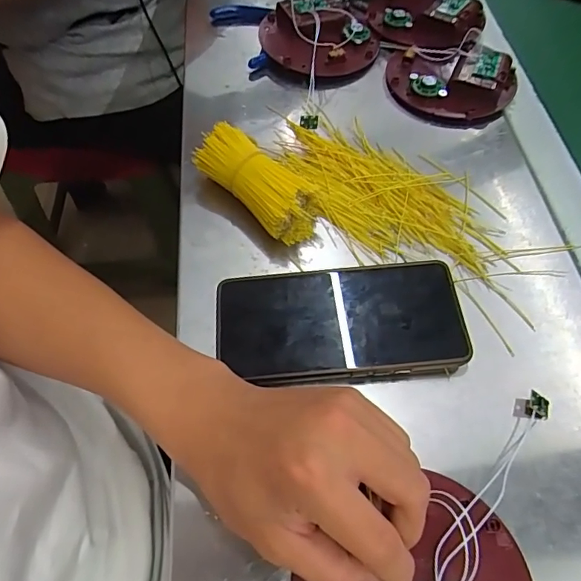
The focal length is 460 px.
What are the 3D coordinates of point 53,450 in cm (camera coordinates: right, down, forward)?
(-15.2, 10.3, 30.0)

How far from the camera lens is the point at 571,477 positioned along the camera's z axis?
0.903 feet

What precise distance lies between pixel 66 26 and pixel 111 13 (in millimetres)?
61

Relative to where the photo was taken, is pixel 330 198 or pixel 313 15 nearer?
pixel 330 198

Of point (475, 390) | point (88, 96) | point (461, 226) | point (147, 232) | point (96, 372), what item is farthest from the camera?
point (147, 232)

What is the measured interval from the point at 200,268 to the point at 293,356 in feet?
0.354

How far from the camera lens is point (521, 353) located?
0.312 metres

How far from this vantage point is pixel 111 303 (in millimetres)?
293

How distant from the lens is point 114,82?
0.669 m

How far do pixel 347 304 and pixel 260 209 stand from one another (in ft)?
0.317

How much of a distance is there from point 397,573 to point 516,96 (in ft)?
1.351

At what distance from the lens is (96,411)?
1.204ft

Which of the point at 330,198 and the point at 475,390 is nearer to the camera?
the point at 475,390

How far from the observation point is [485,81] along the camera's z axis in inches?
16.26

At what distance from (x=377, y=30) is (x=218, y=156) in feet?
0.814

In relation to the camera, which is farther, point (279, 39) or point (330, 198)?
point (279, 39)

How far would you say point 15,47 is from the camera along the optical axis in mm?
644

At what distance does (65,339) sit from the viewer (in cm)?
27.9

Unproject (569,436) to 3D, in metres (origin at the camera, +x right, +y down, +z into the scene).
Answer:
(0.171, 0.090, 0.285)

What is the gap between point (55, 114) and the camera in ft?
2.371

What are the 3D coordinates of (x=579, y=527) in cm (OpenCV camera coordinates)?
(16.3, 13.4, 26.3)

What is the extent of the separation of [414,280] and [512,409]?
103 mm

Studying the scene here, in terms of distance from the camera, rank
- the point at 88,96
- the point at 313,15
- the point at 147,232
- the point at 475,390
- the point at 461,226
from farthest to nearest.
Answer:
the point at 147,232, the point at 88,96, the point at 313,15, the point at 461,226, the point at 475,390
